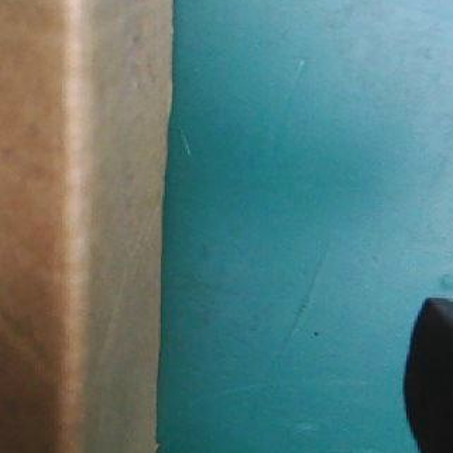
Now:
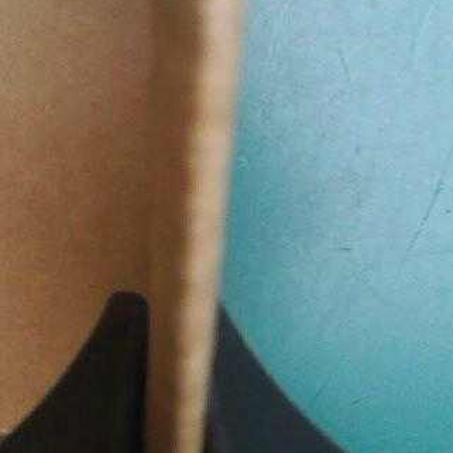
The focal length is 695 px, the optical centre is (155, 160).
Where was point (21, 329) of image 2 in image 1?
out of view
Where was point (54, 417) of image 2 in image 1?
on the gripper
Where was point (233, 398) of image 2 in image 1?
on the gripper
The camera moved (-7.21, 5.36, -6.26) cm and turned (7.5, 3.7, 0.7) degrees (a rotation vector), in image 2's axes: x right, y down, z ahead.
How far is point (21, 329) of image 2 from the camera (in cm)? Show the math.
Match in image 1: out of view, so can't triangulate
Estimated depth ≈ 17.1 cm
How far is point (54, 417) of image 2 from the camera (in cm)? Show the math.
Match in image 1: it moves with the camera, so can't triangulate
Estimated depth ≈ 8.1 cm
